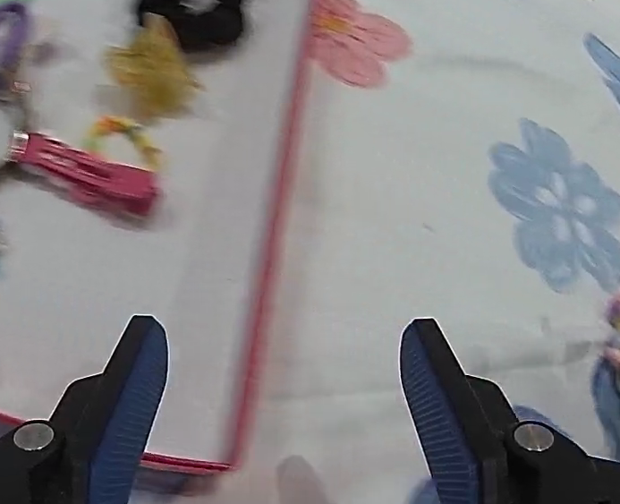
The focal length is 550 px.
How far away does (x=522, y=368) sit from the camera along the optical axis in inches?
8.76

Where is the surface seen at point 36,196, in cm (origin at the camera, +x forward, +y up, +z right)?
(19.2, 1.9, -10.4)

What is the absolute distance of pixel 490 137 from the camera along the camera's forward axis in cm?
29.0

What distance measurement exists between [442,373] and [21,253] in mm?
153

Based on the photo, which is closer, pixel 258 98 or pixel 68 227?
pixel 68 227

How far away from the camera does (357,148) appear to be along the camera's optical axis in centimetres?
25.3

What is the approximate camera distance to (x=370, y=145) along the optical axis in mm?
257

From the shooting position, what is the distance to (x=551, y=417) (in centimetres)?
21.4

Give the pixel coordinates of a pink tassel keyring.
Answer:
(95, 175)

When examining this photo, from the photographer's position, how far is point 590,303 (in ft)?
0.86

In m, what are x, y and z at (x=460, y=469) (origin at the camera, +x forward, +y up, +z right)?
(0.082, -0.035, 0.024)

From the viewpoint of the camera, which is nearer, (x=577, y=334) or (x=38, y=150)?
(x=38, y=150)

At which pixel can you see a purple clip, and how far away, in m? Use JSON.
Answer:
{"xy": [1, 41], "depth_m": 0.207}

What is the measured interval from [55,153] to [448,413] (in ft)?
0.56

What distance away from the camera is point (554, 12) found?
0.40m

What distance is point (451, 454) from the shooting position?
8.7 cm

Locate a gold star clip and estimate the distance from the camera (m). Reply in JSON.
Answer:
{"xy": [150, 72], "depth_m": 0.210}

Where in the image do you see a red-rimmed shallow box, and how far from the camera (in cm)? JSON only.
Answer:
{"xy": [283, 175], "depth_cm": 22.3}

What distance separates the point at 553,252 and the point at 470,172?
0.06 meters

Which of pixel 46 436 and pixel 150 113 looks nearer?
pixel 46 436

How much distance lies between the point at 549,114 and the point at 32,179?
297 mm
